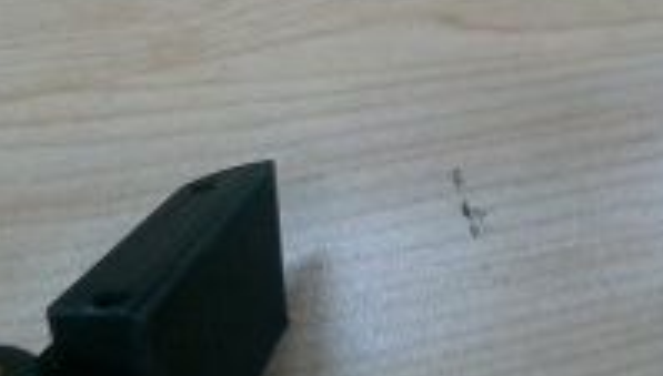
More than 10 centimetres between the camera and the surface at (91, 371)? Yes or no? no
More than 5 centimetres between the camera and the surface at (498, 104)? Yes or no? yes
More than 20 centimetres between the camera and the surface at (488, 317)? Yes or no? no
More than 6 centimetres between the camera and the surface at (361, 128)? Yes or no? yes
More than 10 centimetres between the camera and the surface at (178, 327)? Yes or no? no
